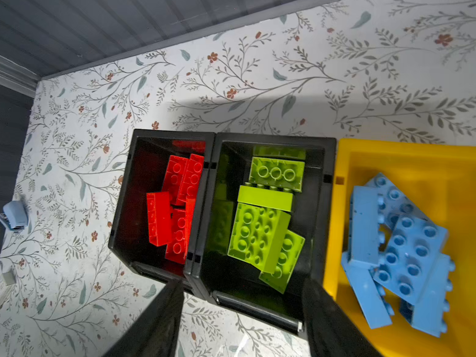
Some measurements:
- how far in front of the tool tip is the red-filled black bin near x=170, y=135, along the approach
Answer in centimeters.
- 17.3 cm
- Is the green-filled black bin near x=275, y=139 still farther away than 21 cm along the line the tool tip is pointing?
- No
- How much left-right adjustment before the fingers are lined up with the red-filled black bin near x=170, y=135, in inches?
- Left 3.6 in
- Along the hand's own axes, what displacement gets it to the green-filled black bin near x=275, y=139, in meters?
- Right 0.027 m / up 0.028 m / forward 0.129 m
